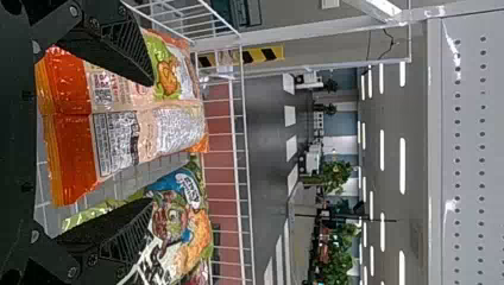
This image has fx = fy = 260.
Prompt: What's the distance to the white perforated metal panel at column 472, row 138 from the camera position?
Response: ~312 mm

